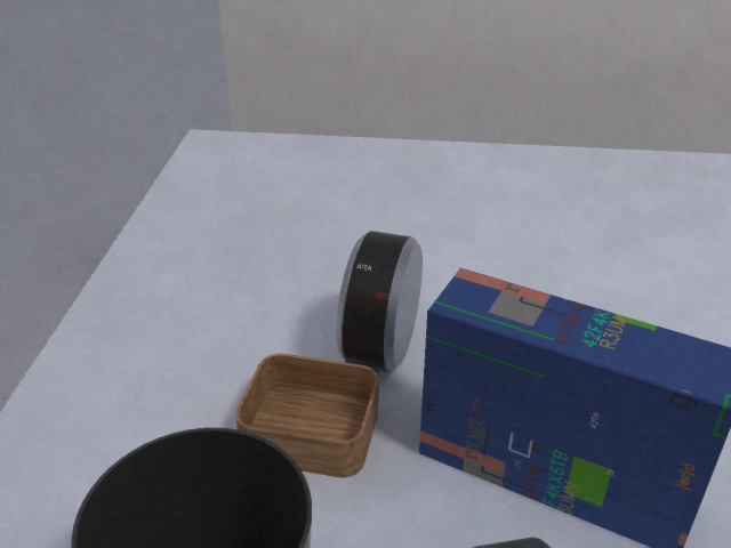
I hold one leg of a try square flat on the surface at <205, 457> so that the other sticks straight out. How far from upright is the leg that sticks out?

85 deg

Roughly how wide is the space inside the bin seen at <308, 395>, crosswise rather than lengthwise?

5.9 centimeters

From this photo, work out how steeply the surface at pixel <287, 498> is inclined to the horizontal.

85 deg

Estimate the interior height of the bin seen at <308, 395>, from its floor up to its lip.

2.6 centimeters

